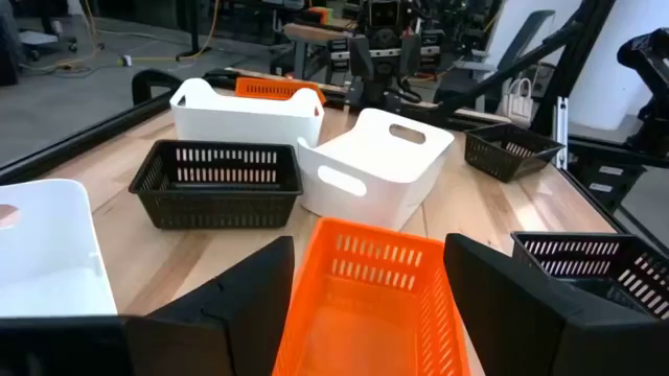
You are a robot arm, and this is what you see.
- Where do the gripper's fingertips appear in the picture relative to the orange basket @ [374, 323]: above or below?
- above
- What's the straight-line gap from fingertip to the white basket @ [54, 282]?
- ~290 mm
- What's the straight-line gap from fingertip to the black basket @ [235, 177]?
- ~331 mm
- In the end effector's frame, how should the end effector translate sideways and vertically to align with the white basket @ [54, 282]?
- left: 237 mm, down: 105 mm
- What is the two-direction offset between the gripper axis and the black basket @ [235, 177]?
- left: 135 mm, down: 68 mm
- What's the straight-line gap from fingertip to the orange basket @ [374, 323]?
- ~194 mm
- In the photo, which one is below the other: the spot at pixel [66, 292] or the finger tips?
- the spot at pixel [66, 292]
